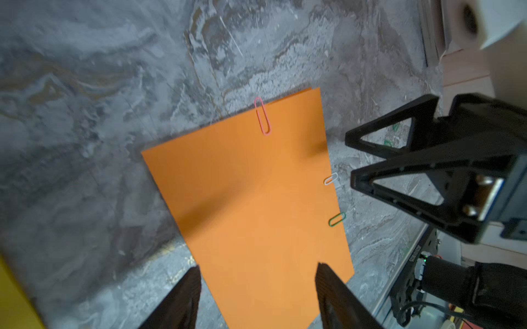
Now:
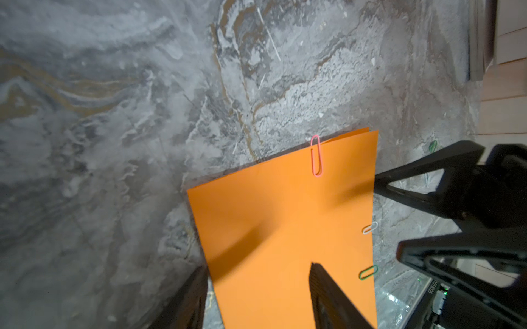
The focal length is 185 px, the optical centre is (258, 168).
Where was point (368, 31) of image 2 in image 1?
[319, 28]
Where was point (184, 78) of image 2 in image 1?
[165, 71]
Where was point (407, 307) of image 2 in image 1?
[388, 272]
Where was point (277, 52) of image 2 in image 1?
[239, 49]
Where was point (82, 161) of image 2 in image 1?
[95, 131]
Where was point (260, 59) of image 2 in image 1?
[225, 55]
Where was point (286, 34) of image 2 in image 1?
[245, 34]
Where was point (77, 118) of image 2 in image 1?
[90, 101]
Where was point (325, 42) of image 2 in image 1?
[280, 39]
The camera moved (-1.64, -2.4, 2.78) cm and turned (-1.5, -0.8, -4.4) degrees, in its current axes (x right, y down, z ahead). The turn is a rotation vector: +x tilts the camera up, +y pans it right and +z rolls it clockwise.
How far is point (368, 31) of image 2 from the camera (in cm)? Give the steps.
Match in image 1: (319, 28)
Lens distortion: small, but non-square pixels can throw off triangulation
Depth ≈ 14.6 cm
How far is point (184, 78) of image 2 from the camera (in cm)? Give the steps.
Match in image 1: (165, 71)
Lens distortion: small, but non-square pixels can throw off triangulation
Depth ≈ 8.2 cm
